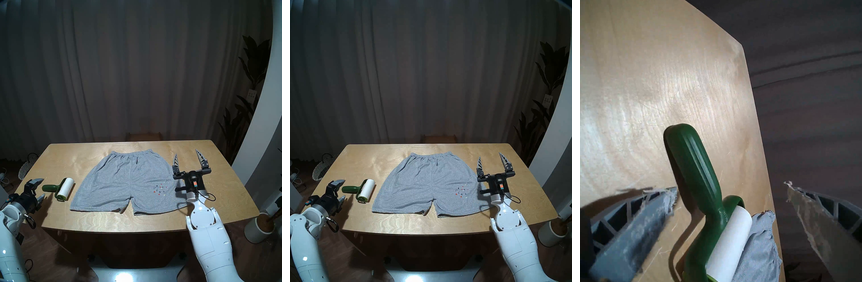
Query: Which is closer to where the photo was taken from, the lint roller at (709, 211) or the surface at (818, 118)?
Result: lint roller at (709, 211)
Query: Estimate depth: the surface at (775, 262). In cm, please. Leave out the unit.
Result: 43.5
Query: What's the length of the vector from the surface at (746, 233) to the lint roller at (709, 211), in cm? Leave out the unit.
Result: 7.0
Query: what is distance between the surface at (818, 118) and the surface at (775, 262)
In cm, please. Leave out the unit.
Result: 90.1
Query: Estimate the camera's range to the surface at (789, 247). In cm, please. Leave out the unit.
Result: 133.2
